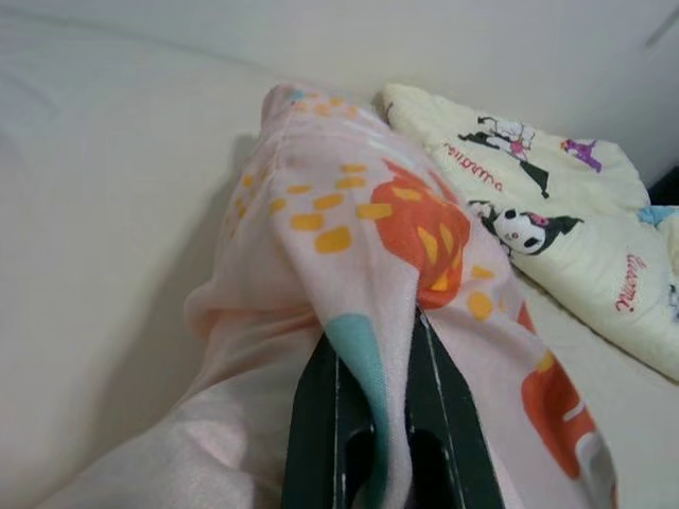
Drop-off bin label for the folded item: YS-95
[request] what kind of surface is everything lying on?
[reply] A plain, pale surface
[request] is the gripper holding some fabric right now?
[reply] Yes, it is
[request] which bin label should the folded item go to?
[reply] YS-95
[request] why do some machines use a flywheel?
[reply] A flywheel stores rotational energy and helps keep the machine's speed steady.
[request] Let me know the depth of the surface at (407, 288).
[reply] roughly 0.084 m
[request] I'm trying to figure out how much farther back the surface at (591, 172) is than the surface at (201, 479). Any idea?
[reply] roughly 0.960 m
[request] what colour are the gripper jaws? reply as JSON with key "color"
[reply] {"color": "black"}
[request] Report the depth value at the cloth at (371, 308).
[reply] roughly 0.080 m
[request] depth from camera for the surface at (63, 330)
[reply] roughly 0.350 m
